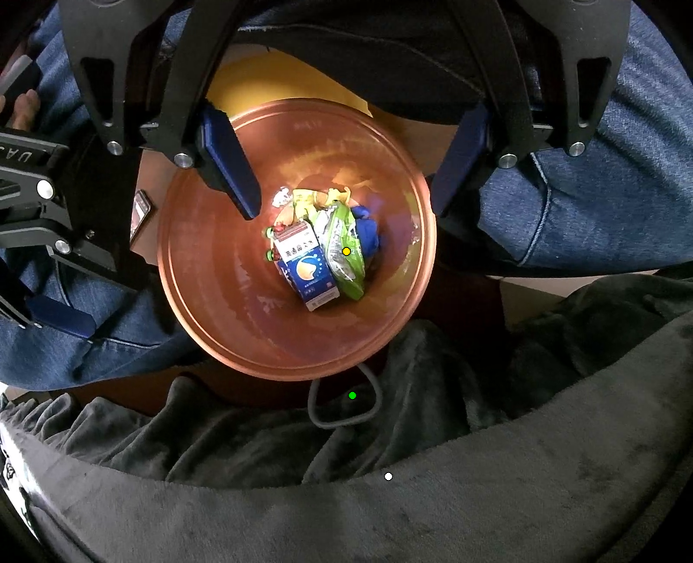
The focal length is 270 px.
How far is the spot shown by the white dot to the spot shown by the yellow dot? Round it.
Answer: 28 centimetres
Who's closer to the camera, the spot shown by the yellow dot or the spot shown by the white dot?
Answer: the spot shown by the white dot
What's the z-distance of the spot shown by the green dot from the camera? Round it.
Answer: 21 centimetres
